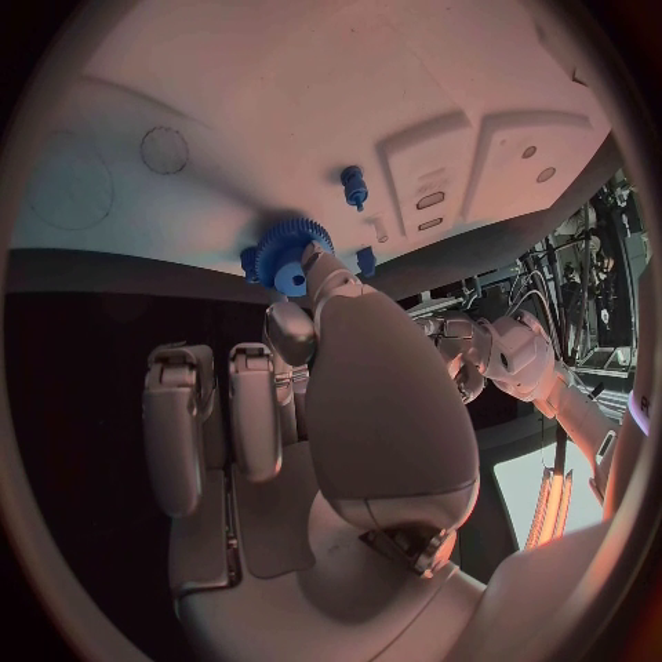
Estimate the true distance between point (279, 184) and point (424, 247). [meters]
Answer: Best guess: 0.206 meters.
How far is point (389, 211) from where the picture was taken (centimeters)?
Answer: Close to 13.9 centimeters.
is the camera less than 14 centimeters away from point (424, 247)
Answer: Nope.
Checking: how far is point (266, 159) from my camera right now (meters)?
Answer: About 0.075 meters from the camera.
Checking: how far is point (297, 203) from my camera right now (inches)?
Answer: Its depth is about 4.4 inches.
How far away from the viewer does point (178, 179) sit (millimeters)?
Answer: Around 63 millimeters.
